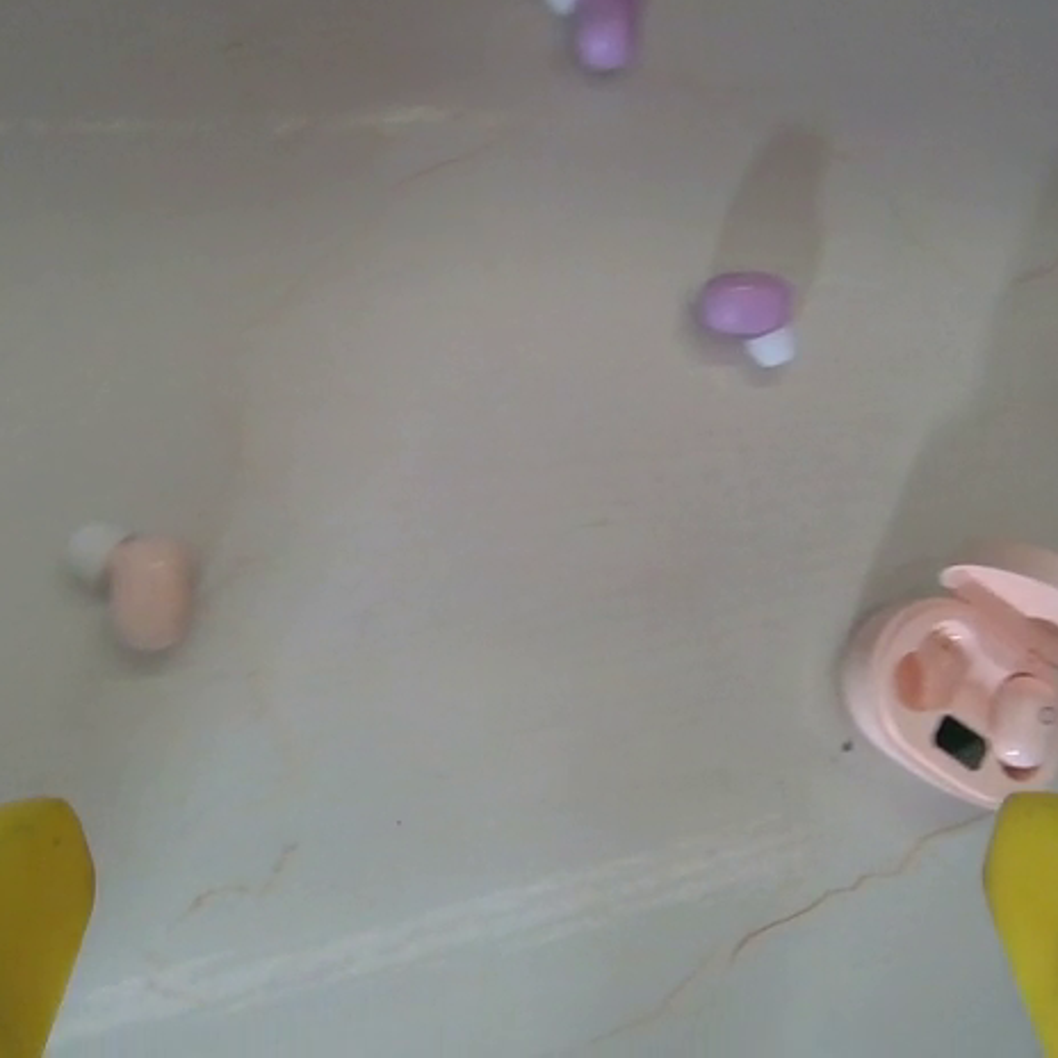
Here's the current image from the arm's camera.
Is the pale pink-white earbud @ <147, 573> narrow enough for the fingers, given they open to 0.4 inches? (yes/no)
Answer:
no
From the camera's view, compared with the pale pink-white earbud @ <147, 573>, is the small pink oval charging case @ <954, 680> right or left?
Answer:
right
